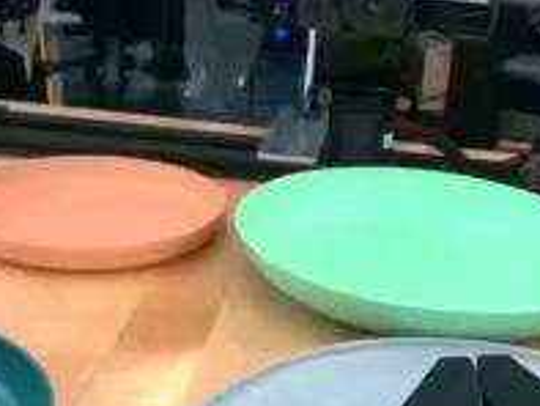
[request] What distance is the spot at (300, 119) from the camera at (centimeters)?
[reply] 83.9 centimeters
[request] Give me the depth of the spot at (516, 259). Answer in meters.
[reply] 0.597 meters
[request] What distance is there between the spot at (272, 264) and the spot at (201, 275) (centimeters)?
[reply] 7.7 centimeters
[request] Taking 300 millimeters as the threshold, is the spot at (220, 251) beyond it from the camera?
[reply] yes
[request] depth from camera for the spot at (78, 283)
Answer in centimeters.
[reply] 56.0 centimeters
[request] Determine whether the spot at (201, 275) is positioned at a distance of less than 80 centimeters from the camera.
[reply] yes
